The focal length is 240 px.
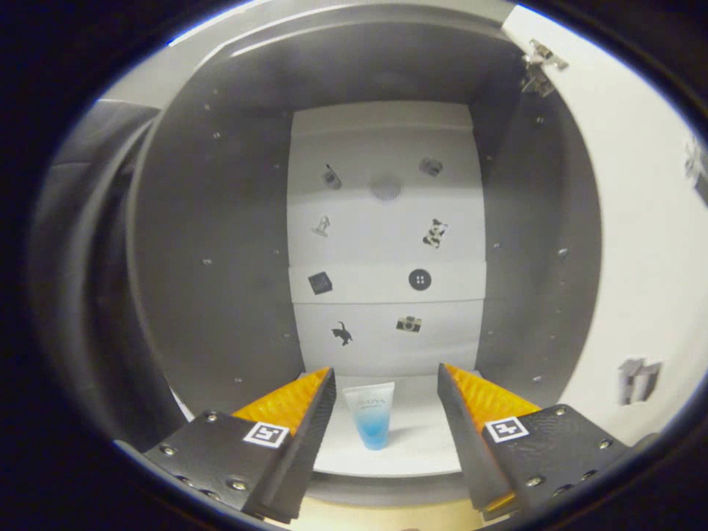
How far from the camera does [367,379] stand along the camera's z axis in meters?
0.39

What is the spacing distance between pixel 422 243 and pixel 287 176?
28.0cm

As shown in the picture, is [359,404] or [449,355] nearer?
[359,404]

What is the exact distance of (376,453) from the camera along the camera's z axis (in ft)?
0.67

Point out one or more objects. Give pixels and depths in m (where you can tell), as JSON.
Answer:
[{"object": "grey-walled cabinet", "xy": [219, 243], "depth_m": 0.240}, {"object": "metal hinge", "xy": [536, 64]}, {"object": "white cabinet door", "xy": [648, 243]}]

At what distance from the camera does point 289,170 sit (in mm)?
408

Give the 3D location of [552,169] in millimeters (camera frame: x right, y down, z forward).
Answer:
(184, -111, 156)

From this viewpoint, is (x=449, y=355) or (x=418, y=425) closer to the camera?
(x=418, y=425)

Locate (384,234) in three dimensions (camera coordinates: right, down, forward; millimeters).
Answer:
(50, -58, 394)

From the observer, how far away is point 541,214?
191mm

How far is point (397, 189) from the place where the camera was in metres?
0.39

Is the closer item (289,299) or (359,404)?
(359,404)

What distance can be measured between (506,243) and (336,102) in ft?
1.40

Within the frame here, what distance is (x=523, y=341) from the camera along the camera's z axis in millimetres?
225

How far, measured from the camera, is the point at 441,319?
387 mm

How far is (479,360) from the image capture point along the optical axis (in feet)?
1.21

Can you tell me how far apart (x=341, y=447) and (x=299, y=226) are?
39.6 centimetres

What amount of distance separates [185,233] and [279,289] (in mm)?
215
